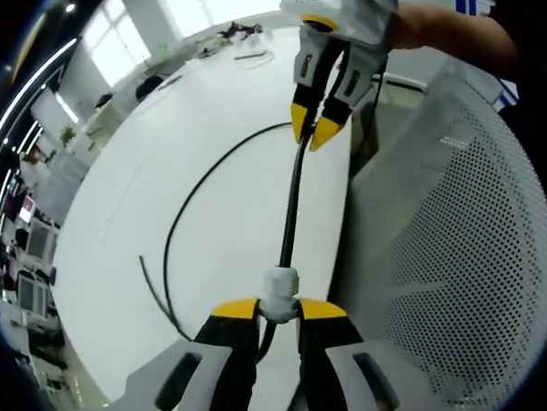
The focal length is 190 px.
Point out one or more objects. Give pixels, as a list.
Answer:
- white cable gland [280, 293]
- mesh chair seat [457, 247]
- black cable [294, 201]

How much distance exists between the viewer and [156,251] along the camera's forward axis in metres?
0.320

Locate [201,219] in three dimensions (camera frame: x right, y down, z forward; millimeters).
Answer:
(-130, 25, 331)

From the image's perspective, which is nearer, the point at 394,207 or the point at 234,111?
the point at 394,207

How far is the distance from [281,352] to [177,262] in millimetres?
224

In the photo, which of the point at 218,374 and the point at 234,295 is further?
the point at 234,295

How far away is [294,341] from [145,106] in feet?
3.922

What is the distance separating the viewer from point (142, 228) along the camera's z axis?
35.8 centimetres

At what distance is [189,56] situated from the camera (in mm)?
1625

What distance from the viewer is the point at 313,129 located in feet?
0.641

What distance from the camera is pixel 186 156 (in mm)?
433

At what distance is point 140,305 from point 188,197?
9.54 inches

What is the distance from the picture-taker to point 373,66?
11.5cm

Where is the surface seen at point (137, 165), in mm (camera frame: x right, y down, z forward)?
(-427, -128, 490)

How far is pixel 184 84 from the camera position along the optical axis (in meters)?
0.768

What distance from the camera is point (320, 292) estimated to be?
232mm

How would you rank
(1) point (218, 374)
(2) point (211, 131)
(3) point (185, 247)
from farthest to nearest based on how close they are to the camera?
(2) point (211, 131) → (3) point (185, 247) → (1) point (218, 374)

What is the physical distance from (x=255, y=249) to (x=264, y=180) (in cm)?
12.5
